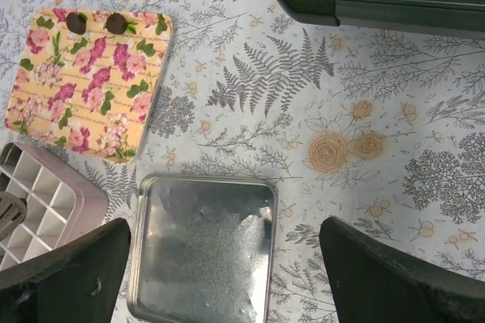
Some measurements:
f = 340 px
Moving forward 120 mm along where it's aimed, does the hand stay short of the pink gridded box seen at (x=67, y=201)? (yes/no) Yes
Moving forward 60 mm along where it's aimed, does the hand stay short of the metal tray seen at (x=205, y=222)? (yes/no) Yes
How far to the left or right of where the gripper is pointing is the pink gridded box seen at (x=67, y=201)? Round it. 0.21 m to the left
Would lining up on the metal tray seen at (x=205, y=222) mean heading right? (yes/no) No
